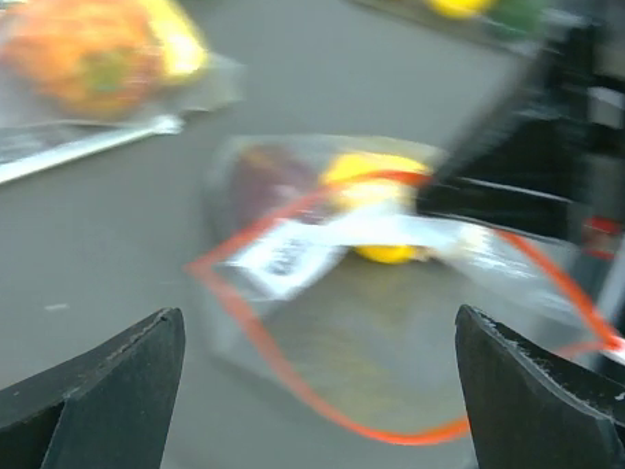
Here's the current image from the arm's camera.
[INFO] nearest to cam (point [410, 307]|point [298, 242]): point [298, 242]
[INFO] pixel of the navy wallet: Navy wallet not found.
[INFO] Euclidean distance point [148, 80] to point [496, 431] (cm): 37.6
